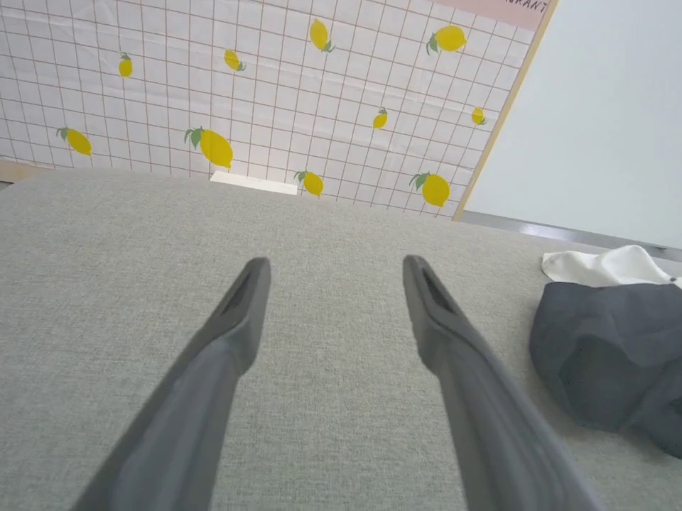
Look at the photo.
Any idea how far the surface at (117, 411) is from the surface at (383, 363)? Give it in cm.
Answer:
14.8
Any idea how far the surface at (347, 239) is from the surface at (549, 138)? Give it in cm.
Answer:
105.0
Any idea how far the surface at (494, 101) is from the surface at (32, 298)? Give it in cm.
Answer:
93.2
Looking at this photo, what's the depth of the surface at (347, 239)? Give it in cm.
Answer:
33.9
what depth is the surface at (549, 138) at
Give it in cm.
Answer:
109.6
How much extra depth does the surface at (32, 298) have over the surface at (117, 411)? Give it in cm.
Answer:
4.6
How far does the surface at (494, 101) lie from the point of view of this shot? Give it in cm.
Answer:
83.6
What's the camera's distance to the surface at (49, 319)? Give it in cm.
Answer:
20.3
